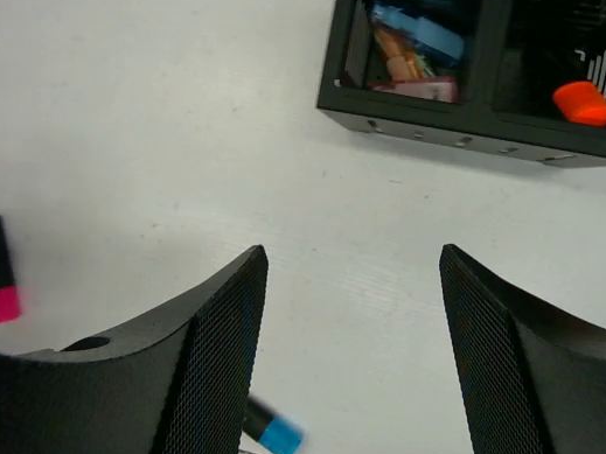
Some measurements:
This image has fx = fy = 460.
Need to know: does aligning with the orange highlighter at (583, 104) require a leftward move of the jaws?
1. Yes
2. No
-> 2
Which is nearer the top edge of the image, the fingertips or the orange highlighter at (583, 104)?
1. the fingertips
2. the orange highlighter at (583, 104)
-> 2
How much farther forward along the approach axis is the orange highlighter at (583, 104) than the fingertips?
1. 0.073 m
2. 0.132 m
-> 2
